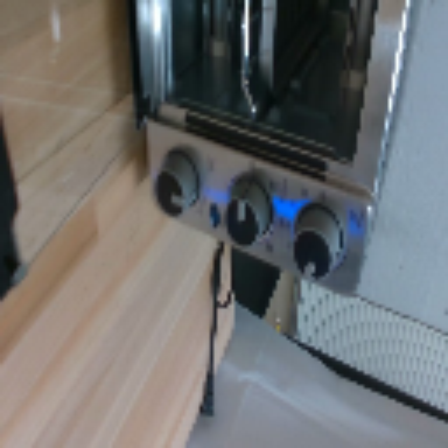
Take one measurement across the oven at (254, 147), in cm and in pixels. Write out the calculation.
True span ≈ 19.7 cm
Endpoints: (148, 147), (386, 147)
Span in pixels = 386 − 148 = 238 px
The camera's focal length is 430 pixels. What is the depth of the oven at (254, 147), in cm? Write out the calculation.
Depth = focal length × true span / span in pixels = 430 × 19.7 / 238 = 35.6 cm
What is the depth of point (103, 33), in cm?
33.7
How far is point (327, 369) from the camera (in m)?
0.825
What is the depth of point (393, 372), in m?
1.339
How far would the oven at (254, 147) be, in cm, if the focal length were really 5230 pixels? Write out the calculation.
Depth = focal length × true span / span in pixels = 5230 × 19.7 / 238 = 432.9 cm
